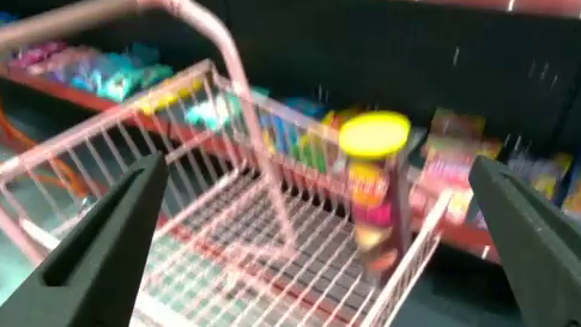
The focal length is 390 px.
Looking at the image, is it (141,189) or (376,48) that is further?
(376,48)

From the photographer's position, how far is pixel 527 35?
74.2 centimetres

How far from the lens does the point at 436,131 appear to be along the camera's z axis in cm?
86.1

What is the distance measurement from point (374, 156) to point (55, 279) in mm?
324

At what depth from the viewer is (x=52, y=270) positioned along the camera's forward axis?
8.0 cm

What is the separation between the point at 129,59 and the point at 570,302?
4.728 ft

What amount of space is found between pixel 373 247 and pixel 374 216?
0.051m

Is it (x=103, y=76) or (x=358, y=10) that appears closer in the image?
(x=358, y=10)

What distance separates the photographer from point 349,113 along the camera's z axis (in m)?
0.985

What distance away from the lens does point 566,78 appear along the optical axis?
0.745m

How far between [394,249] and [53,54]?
1.549m

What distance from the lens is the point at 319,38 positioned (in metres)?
0.991

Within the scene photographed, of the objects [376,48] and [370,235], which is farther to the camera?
[376,48]

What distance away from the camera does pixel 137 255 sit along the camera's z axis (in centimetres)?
10.0

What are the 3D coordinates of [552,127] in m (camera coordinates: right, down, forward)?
(0.548, -0.074, 0.805)

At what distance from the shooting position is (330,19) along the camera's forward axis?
94.7cm

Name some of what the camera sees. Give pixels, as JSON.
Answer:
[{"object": "cart", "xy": [89, 159]}]

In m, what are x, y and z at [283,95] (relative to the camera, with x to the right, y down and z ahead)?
(-0.018, -0.200, 1.159)
